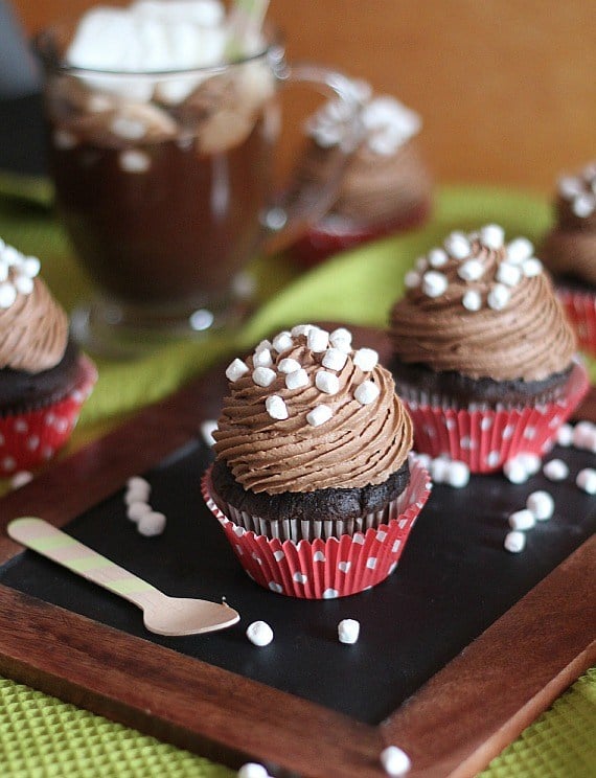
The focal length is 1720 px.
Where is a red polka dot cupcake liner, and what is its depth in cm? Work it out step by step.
Pixel: (329, 553)
Opposite edges: (239, 562), (409, 532)
Apparent size = √((409 - 239)² + (562 - 532)²) = 173 px
Physical size ≈ 5.3 cm
Depth = focal length · physical size / apparent size = 1720 · 5.3 / 173 = 52.7 cm
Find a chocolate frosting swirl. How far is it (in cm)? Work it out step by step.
Pixel: (306, 444)
Opposite edges: (214, 434), (411, 426)
Apparent size = √((411 - 214)² + (434 - 426)²) = 197 px
Physical size ≈ 5.9 cm
Depth = focal length · physical size / apparent size = 1720 · 5.9 / 197 = 51.5 cm
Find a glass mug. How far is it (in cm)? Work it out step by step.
Pixel: (177, 185)
Opposite edges: (89, 345), (268, 31)
Apparent size = √((268 - 89)² + (345 - 31)²) = 361 px
Physical size ≈ 14.4 cm
Depth = focal length · physical size / apparent size = 1720 · 14.4 / 361 = 68.6 cm
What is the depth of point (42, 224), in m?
0.85
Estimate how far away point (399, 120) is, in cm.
81.7
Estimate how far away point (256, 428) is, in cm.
52.0
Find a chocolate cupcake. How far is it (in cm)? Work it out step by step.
Pixel: (315, 465)
Opposite edges: (300, 325), (327, 595)
Apparent size = √((327 - 300)² + (595 - 325)²) = 271 px
Physical size ≈ 8.3 cm
Depth = focal length · physical size / apparent size = 1720 · 8.3 / 271 = 52.7 cm
